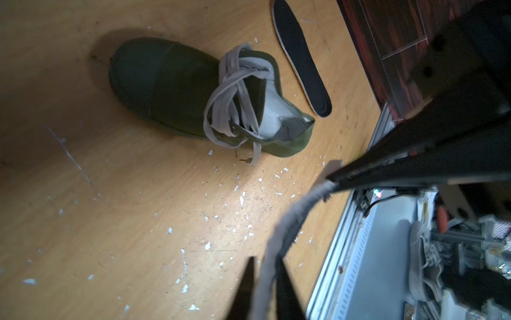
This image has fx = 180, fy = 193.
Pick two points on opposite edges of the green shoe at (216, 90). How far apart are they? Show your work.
True size ≈ 26.6 cm
Opposite edges: (115, 53), (313, 125)
Size in the image = sqrt((313 - 115)^2 + (125 - 53)^2) = 211 px
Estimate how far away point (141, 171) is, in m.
0.204
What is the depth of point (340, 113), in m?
0.475
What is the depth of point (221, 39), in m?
0.279
